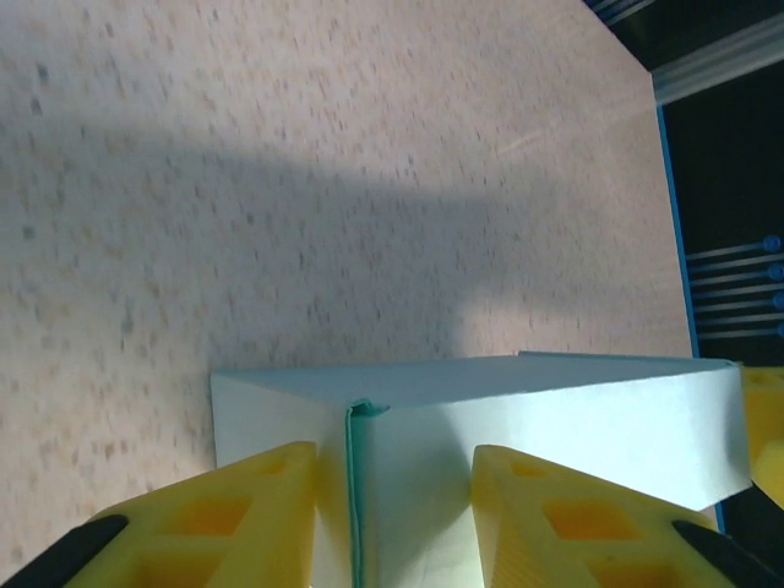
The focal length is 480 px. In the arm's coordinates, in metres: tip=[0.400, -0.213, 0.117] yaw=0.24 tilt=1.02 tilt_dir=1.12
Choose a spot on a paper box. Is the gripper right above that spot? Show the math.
Paper box: pixel (654, 425)
Going straight down, the gripper lands at: (398, 468)
Error right in the picture ≈ 0.081 m
Error up in the picture ≈ 0.007 m
Picture right, in the arm's axes = (cos(yaw), sin(yaw)) = (cos(0.24), sin(0.24)) = (0.971, 0.238)
Picture up, in the arm's axes = (-sin(yaw), cos(yaw)) = (-0.238, 0.971)
Move = error right * picture right + error up * picture up = 0.081 * (0.971, 0.238) + 0.007 * (-0.238, 0.971) = (0.077, 0.026) m
New position = tip + move = (0.400, -0.213) + (0.077, 0.026) = (0.477, -0.187) m
Distance to move = sqrt(0.077^2 + 0.026^2) = 0.081 m
Lined up (within 0.02 m)? 0.081 >= 0.02, so no
